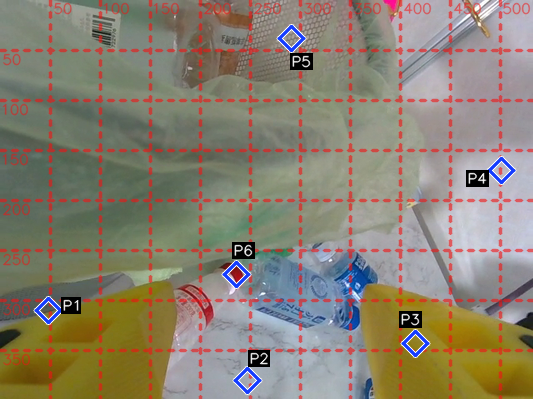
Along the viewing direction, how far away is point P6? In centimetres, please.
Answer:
34.8
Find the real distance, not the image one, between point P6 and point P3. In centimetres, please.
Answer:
29.8
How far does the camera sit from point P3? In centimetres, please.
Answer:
6.2
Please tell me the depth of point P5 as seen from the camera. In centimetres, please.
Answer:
20.7
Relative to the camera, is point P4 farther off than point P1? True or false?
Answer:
true
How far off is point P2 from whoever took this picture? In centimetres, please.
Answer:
33.2
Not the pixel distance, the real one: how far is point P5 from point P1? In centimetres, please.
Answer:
26.3
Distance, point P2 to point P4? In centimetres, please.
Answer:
65.5
